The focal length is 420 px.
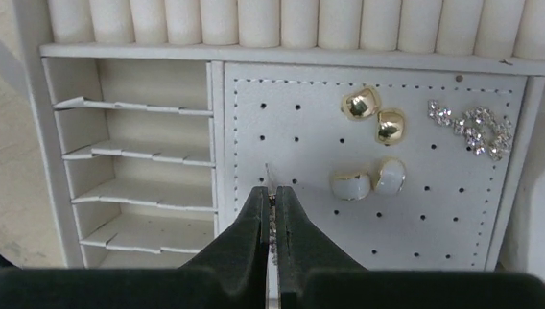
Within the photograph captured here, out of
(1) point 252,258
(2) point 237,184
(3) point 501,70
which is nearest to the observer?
(1) point 252,258

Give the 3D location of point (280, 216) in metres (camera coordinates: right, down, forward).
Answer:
(0.002, 0.016, 0.110)

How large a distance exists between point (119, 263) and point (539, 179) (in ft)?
0.556

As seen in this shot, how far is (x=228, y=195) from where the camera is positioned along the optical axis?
0.160 meters

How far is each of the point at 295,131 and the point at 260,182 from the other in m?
0.024

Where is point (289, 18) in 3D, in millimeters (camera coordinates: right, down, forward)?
(6, -46, 141)

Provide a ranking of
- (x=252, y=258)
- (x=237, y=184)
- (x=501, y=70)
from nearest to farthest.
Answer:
(x=252, y=258)
(x=501, y=70)
(x=237, y=184)

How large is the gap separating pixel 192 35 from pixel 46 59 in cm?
5.2

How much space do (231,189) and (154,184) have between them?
0.041 meters

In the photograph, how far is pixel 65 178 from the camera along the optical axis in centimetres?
16.4

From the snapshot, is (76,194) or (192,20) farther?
(76,194)

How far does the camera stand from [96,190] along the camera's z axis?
17.1 cm

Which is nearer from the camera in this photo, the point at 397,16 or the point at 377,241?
the point at 397,16

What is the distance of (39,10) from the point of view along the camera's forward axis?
14.1cm

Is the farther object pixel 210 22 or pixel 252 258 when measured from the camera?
pixel 210 22

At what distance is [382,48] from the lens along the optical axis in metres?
0.141

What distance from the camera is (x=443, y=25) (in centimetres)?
13.7

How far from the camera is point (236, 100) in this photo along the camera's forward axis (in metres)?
0.147

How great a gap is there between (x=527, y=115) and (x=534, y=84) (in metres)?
0.010

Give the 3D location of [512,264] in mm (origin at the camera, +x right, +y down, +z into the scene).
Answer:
(91, 42, 157)

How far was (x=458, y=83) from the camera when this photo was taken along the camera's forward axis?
0.138m

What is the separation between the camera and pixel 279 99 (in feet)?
0.479
